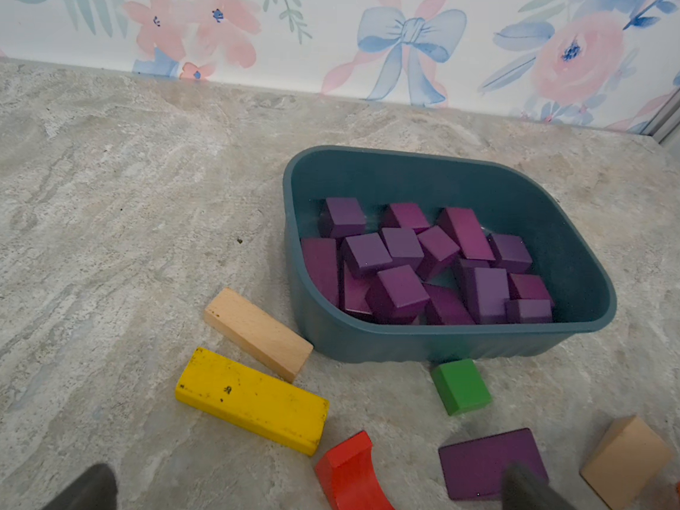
Query: Range to the point at 366,118, in mm?
Result: Roughly 493 mm from the viewpoint.
Query: Range to the point at 525,198, in mm?
Result: Roughly 376 mm from the viewpoint.
Query: Range to the red arch located at 355,495, in mm?
Result: Roughly 222 mm from the viewpoint.
Query: Range to the flat purple brick located at 477,459, in mm?
Result: Roughly 247 mm from the viewpoint.
Query: Range to the green cube located at 459,385, in mm?
Result: Roughly 282 mm from the viewpoint.
Query: Range to the point at 138,451, in mm?
Result: Roughly 214 mm from the viewpoint.
Query: Now determine: the point at 585,495 or the point at 410,41, which is farther from the camera?
Result: The point at 410,41, by depth.
Query: If I'm looking through this camera, how far away is the point at 636,460, in mm?
Result: About 287 mm from the camera.
